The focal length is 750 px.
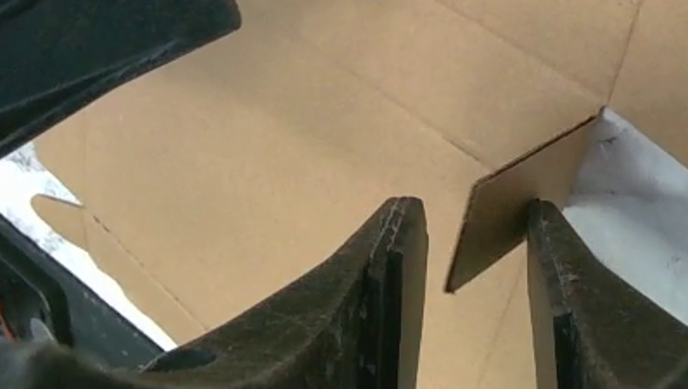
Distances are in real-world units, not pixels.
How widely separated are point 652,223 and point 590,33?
1.60 inches

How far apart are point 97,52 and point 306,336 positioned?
0.094m

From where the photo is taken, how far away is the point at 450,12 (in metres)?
0.162

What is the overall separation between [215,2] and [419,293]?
0.069 m

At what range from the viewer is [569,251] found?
107mm

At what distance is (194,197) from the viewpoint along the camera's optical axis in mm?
284

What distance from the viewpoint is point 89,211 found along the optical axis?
36.1 cm

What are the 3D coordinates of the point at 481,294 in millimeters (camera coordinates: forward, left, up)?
(188, -35, -25)

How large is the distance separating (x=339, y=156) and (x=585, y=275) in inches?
4.80

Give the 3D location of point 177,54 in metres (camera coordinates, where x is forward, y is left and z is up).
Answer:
(0.160, 0.033, 0.029)

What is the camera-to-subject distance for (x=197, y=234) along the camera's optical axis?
11.51 inches

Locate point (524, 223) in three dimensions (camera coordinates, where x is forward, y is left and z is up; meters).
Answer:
(0.147, -0.036, -0.006)

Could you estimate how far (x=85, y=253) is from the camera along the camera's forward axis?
38.3cm

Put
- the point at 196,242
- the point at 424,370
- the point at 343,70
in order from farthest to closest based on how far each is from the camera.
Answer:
the point at 196,242 > the point at 424,370 > the point at 343,70

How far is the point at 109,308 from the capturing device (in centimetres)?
39.1

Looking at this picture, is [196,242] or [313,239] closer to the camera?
[313,239]

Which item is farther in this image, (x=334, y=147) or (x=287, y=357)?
(x=334, y=147)

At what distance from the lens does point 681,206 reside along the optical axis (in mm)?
138

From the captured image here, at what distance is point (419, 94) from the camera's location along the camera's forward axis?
18.0 centimetres

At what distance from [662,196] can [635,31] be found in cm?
3.3

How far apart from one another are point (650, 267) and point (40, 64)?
126 mm

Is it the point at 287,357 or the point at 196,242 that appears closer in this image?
the point at 287,357

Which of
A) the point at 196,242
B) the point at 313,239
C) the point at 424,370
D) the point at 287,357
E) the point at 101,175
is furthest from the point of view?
the point at 101,175
